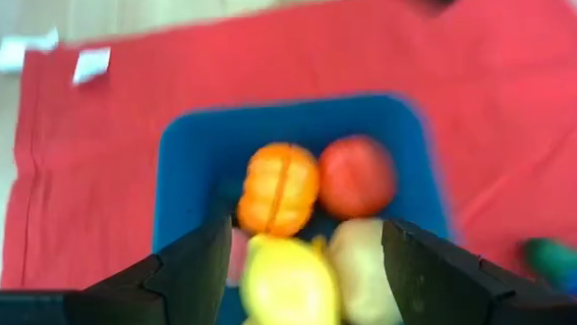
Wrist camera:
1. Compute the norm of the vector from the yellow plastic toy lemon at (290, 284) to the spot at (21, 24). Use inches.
approx. 13.3 in
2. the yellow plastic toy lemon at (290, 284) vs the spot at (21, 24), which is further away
the spot at (21, 24)
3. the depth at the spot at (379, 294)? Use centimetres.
approx. 14.7 cm
